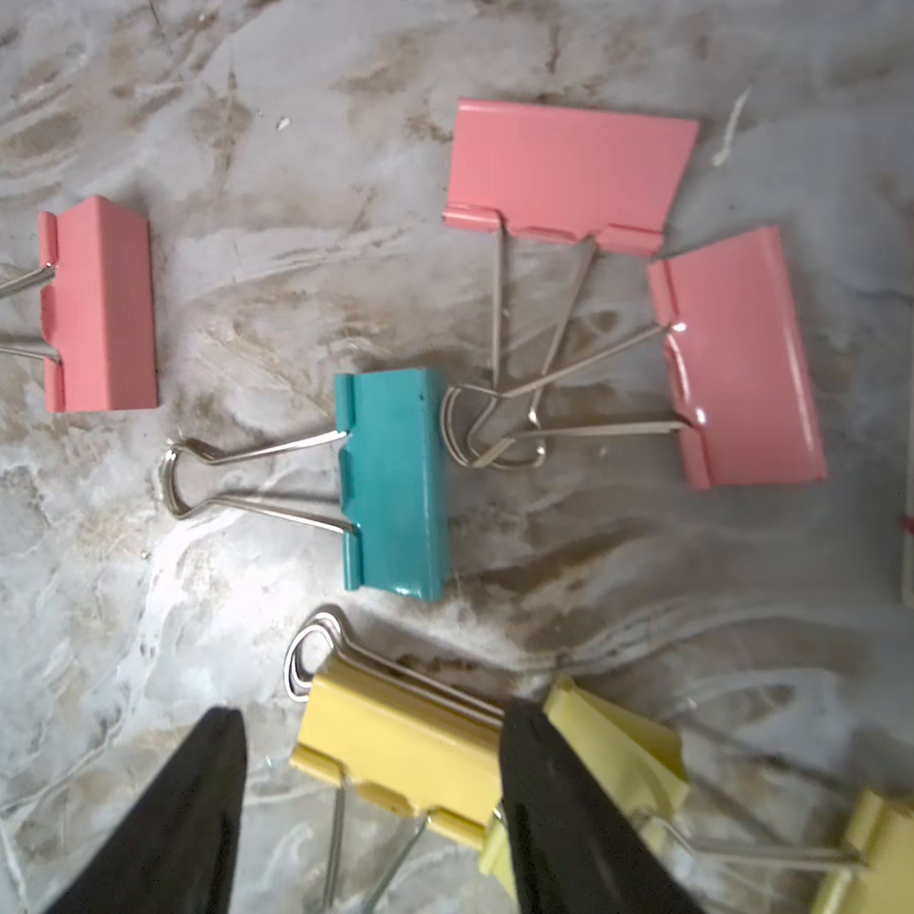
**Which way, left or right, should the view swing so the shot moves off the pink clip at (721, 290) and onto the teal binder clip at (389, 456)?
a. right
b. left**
b

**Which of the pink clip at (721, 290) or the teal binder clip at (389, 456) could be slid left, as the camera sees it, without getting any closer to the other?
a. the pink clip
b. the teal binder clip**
b

